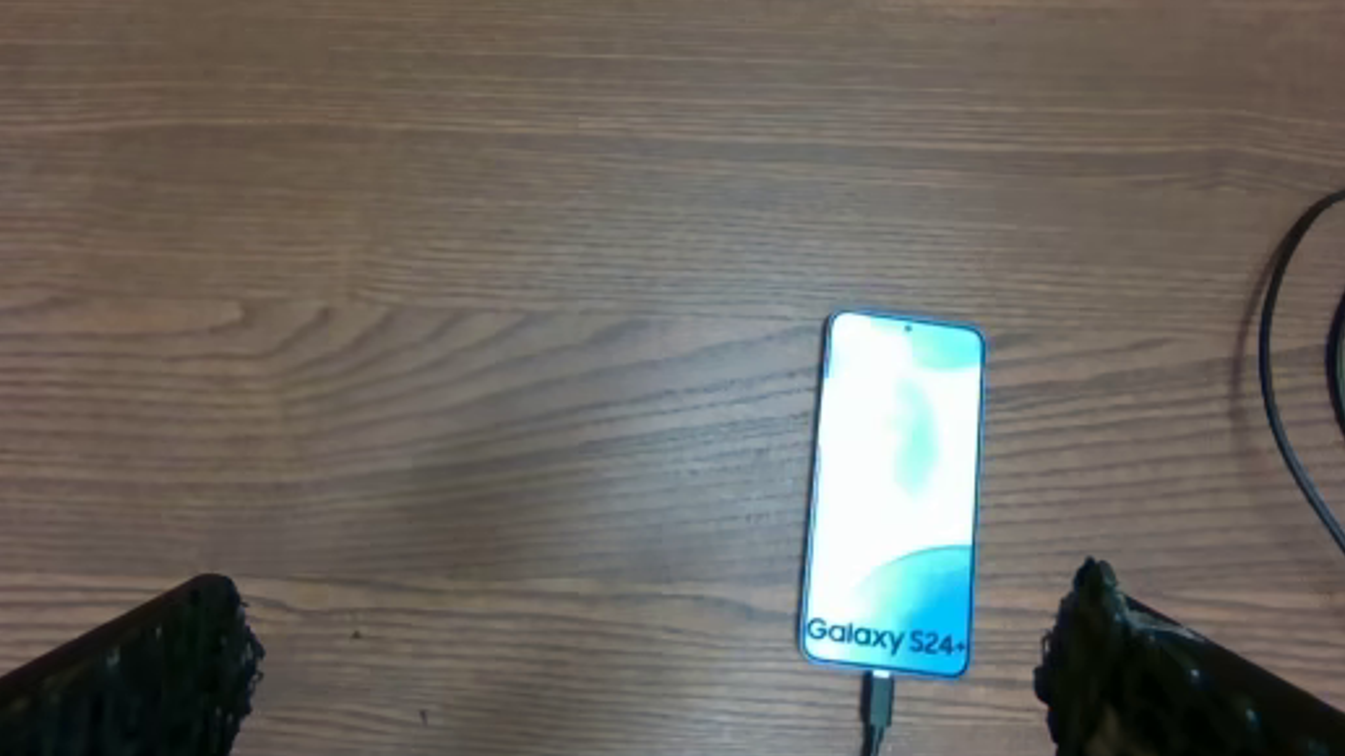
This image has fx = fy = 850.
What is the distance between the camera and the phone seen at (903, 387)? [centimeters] 39.3 cm
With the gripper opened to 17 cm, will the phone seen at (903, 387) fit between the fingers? yes
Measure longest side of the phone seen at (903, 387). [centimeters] 15.7 cm
